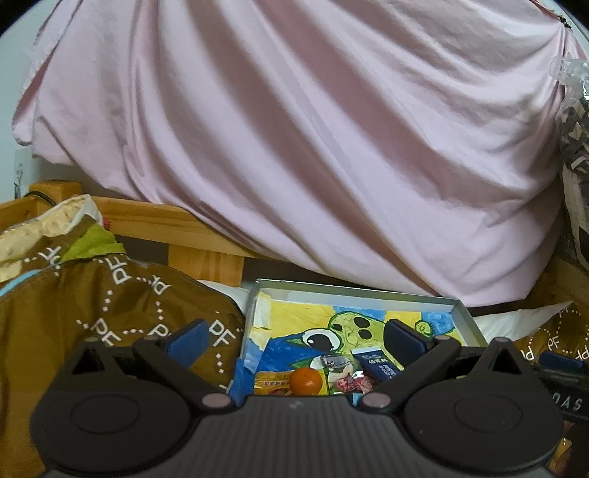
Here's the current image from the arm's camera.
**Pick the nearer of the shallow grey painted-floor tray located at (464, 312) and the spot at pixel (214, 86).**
The spot at pixel (214, 86).

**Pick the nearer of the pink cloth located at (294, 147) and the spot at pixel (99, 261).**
The spot at pixel (99, 261).

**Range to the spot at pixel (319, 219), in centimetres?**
36.8 centimetres.

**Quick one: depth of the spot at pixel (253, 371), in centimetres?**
27.6 centimetres.

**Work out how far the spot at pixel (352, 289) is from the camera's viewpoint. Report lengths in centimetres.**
40.2 centimetres.

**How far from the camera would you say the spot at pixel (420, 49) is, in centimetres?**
33.8 centimetres.

